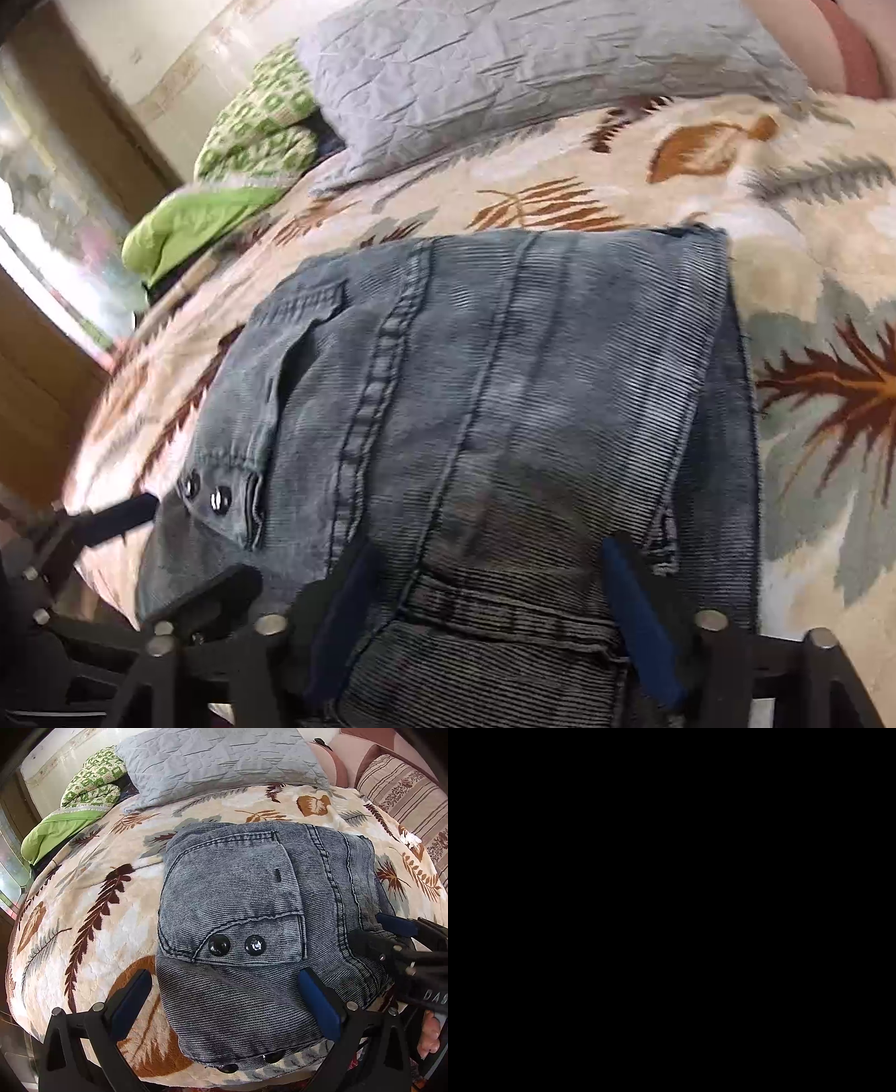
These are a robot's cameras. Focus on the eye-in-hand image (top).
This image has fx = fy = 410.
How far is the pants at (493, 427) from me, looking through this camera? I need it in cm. 11.6 cm
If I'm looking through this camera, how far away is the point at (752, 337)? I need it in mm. 126 mm
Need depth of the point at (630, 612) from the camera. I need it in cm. 7.3 cm
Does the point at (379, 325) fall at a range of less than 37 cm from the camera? yes
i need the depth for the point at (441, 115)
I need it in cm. 42.0 cm
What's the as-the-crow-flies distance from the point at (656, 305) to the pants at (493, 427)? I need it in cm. 6.4 cm
